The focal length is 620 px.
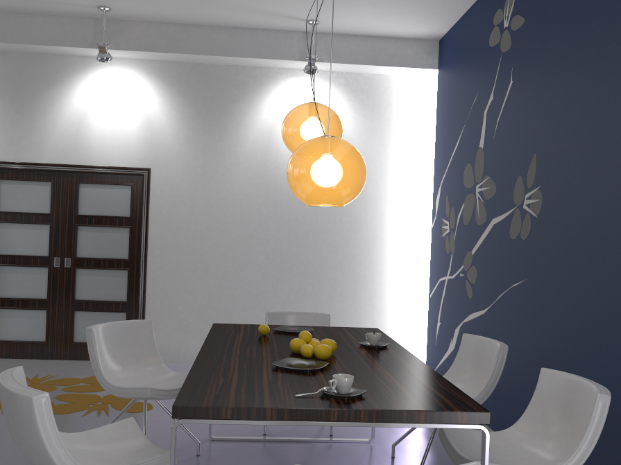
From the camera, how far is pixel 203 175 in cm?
654

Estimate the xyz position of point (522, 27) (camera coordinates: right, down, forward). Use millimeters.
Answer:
(1501, -1456, 4417)

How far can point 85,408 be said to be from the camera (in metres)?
4.69

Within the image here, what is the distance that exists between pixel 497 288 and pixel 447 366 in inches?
54.5

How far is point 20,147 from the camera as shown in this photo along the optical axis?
637cm

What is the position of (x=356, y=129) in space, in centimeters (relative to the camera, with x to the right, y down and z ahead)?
(50, -111, 669)

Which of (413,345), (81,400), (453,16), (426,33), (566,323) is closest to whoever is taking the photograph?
(566,323)

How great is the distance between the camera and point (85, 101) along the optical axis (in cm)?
644

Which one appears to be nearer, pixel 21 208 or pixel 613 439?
pixel 613 439

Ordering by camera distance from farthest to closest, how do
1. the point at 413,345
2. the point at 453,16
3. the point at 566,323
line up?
the point at 413,345
the point at 453,16
the point at 566,323

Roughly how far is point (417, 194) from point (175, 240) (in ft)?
8.70

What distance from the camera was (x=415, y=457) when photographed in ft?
13.0

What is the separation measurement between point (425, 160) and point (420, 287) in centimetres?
139

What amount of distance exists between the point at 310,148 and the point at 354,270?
4142mm

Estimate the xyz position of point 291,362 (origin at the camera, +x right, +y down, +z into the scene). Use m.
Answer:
(-0.09, 0.61, 2.87)

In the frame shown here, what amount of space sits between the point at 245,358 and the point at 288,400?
0.78m

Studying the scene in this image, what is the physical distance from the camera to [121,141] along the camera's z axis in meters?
6.47

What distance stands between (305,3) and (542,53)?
2.36 m

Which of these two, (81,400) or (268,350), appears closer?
(268,350)

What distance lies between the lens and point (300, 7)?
569 centimetres

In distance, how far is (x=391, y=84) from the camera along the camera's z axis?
673 centimetres

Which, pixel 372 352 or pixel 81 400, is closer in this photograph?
pixel 372 352

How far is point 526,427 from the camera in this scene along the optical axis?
2900 mm
